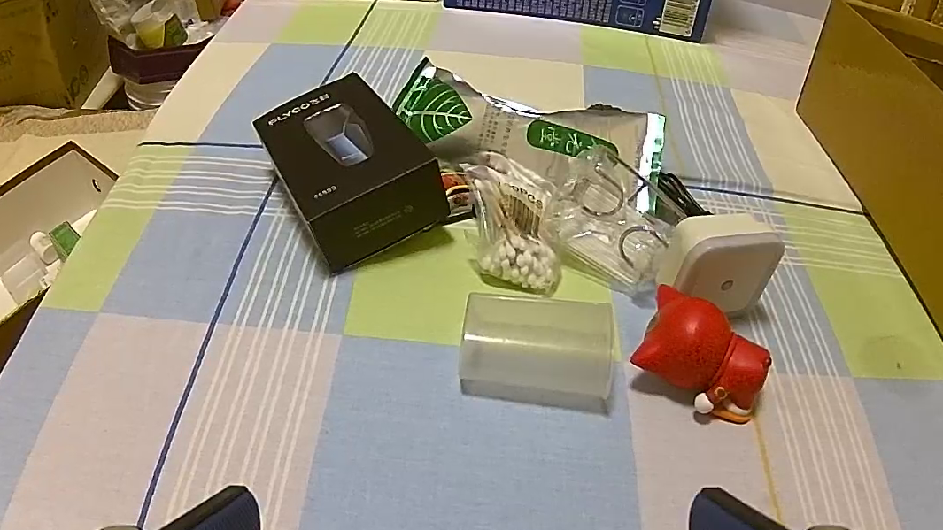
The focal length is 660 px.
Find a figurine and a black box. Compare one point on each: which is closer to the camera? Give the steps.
Figurine: at (693, 349), depth ≈ 30.8 cm
Black box: at (363, 185), depth ≈ 34.5 cm
Compare the depths: 30.8 < 34.5
Closer to the camera: figurine
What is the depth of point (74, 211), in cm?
73.4
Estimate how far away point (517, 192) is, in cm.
38.7
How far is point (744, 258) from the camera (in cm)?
33.0
